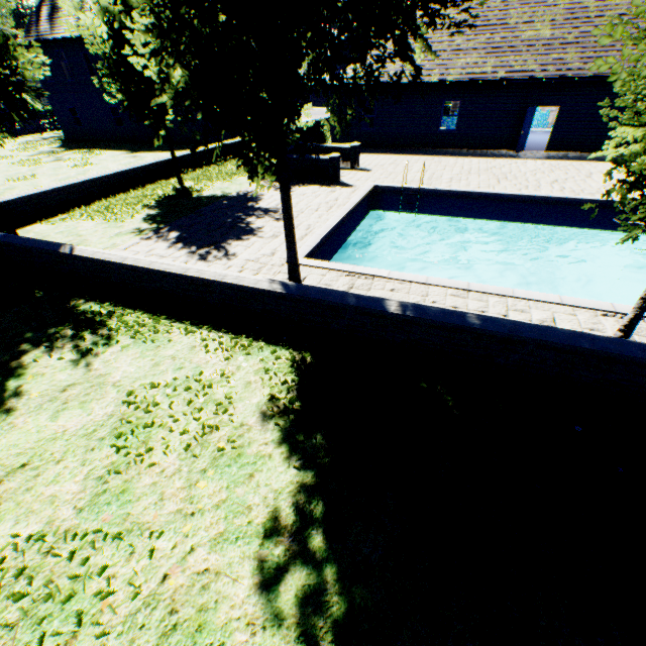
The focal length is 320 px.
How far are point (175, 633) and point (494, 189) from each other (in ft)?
49.3

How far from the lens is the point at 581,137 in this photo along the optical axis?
1780 centimetres

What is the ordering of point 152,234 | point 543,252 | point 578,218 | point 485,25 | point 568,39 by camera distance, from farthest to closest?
point 485,25 > point 568,39 > point 543,252 > point 578,218 > point 152,234

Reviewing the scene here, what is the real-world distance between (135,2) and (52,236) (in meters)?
8.69

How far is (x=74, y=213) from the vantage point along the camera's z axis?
462 inches

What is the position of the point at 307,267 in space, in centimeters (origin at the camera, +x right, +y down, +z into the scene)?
(-37, -131, 771)

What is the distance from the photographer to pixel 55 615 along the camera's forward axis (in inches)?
104

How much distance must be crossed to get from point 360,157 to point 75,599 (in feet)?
67.3

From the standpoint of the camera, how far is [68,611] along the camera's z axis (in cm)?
273

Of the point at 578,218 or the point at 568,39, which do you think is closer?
the point at 578,218

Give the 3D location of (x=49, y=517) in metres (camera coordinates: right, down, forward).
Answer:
(-2.82, 2.01, 3.34)

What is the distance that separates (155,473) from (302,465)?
1672mm

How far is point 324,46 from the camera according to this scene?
167 inches

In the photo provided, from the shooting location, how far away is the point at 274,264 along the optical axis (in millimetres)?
7891

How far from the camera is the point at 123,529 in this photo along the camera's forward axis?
323 centimetres

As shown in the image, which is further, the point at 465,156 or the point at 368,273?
the point at 465,156

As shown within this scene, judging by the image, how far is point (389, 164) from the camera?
1722 centimetres

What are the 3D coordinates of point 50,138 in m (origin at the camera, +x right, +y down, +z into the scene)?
(-26.32, -17.82, 31.25)

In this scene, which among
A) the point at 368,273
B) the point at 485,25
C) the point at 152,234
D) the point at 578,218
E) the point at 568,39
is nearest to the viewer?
the point at 368,273

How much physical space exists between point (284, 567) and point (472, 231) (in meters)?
13.6

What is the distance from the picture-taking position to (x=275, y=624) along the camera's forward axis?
2.63 m

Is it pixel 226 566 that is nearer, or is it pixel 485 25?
pixel 226 566

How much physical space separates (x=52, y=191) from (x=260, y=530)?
14.2 meters
